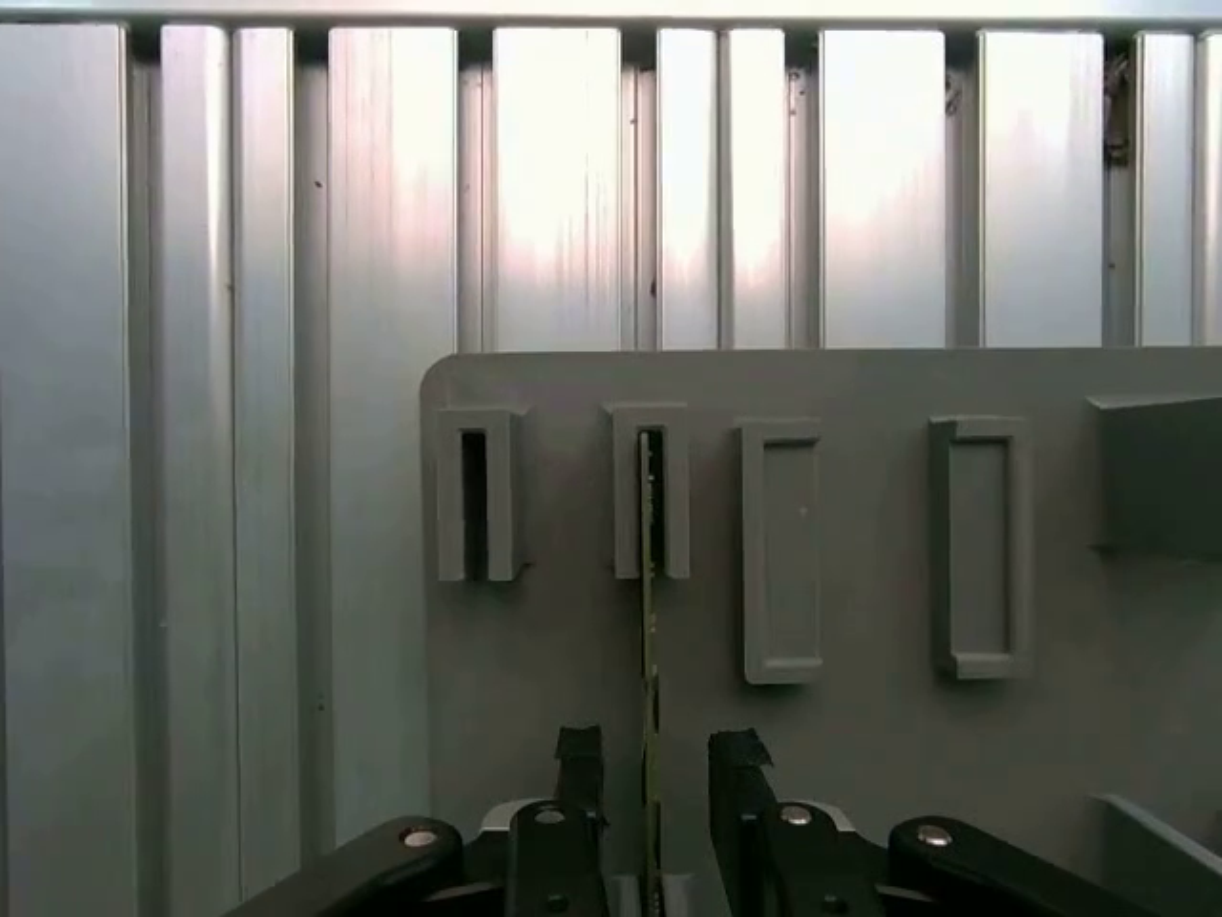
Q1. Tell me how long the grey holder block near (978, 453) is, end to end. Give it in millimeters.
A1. 58 millimetres.

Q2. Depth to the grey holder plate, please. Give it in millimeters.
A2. It's 177 millimetres away.

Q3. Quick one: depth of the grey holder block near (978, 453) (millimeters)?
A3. Estimated at 169 millimetres.

